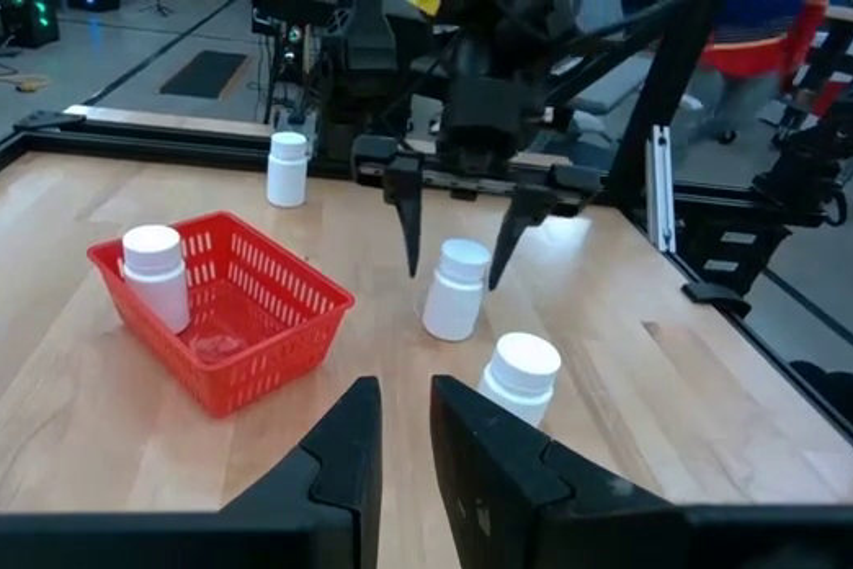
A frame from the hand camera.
Suppose the basket seen at (270,308) gets nudged to the right in the picture; would it end up more centred?
1) yes
2) no
=> 1
Is the smooth round cap seen at (149,242) more or less of a hazard to an arm working on the left side of the view than to one on the right?
1) more
2) less
=> 1
